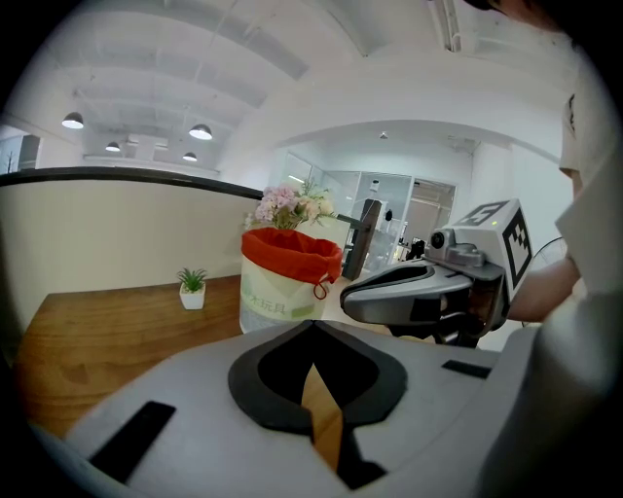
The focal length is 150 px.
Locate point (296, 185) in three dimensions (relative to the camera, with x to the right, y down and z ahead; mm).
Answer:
(-43, -166, 365)

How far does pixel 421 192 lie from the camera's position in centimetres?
316.0

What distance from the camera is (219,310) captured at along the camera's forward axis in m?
0.286

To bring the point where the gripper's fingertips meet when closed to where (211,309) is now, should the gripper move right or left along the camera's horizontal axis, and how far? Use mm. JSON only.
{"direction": "left", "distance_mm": 237}

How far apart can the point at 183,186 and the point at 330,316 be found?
1.644ft

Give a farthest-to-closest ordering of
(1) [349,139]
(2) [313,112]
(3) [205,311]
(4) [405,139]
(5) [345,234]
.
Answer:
(1) [349,139], (4) [405,139], (2) [313,112], (5) [345,234], (3) [205,311]

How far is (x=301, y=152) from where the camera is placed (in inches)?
128.33

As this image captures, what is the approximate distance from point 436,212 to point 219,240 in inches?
173.92

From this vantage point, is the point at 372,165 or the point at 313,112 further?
the point at 372,165

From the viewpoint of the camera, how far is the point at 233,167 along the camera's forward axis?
3.619m

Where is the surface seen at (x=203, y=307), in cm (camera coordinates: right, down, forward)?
(-24.7, 13.6, 27.6)

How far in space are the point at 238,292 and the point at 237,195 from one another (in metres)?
0.276

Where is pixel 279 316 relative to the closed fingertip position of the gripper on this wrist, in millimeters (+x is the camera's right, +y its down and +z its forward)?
(-59, 52, 101)

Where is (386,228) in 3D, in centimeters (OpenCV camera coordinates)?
(170.7, -46.9, 315.9)

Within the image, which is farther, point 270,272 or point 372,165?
point 372,165

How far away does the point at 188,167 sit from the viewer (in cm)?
363.8

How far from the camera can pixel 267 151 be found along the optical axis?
2831 millimetres

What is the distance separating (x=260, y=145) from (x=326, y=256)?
11.812 feet

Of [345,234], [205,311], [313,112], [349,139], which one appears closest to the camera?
[205,311]

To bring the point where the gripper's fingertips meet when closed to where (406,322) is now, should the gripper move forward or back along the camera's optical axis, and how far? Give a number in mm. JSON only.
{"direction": "back", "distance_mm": 19}

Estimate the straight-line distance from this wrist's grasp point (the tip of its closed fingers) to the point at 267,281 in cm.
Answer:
11.5

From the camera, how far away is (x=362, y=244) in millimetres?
1485

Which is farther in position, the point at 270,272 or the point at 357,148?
the point at 357,148

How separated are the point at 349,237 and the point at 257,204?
3.288 feet

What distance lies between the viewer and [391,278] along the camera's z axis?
0.145 meters

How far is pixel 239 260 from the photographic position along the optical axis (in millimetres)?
453

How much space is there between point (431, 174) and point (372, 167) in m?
1.341
